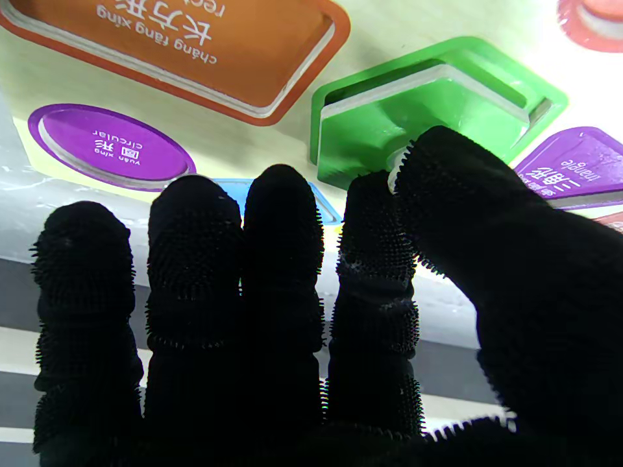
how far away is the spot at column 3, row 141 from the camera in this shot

112 millimeters

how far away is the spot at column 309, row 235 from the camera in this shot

95 millimeters

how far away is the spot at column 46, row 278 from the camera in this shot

85 millimeters

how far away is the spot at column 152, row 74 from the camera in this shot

77 millimeters

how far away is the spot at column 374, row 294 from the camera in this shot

110 millimeters

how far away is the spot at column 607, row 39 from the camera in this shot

69 millimeters

